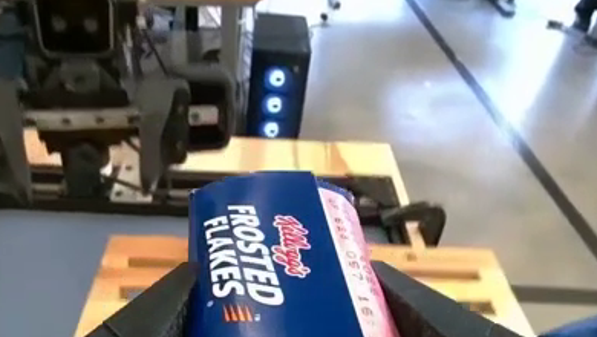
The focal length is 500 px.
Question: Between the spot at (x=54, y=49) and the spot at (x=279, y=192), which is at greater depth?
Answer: The spot at (x=54, y=49)

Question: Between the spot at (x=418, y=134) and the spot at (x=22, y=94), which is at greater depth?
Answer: The spot at (x=418, y=134)

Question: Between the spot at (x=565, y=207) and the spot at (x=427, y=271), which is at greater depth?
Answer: The spot at (x=565, y=207)

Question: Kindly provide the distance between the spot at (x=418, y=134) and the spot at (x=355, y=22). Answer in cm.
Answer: 160.8 centimetres

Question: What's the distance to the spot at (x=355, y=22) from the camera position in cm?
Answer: 390.1 centimetres

